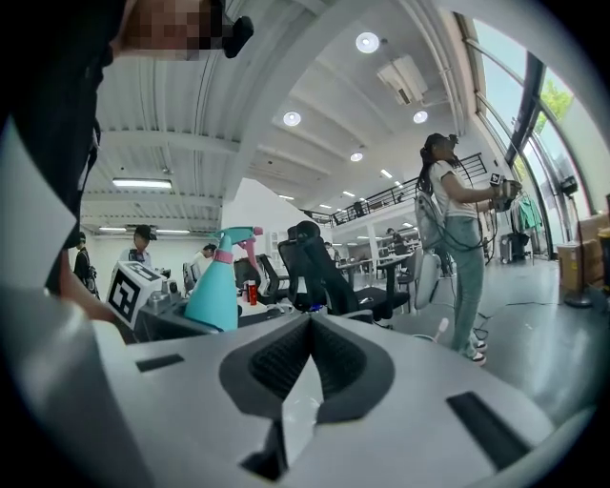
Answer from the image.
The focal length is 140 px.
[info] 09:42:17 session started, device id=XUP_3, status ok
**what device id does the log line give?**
XUP_3

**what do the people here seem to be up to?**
probably testing or recording with hand-held grippers

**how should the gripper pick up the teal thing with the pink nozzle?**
grip it around the narrow neck below the nozzle, keep it upright and avoid squeezing the pink trigger.

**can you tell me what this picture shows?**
a fisheye view over a gripper's dark jaws in a bright, open workspace, with a teal spray bottle, black office chairs, several people and tall windows on the right.

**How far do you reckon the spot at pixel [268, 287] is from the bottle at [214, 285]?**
199 cm

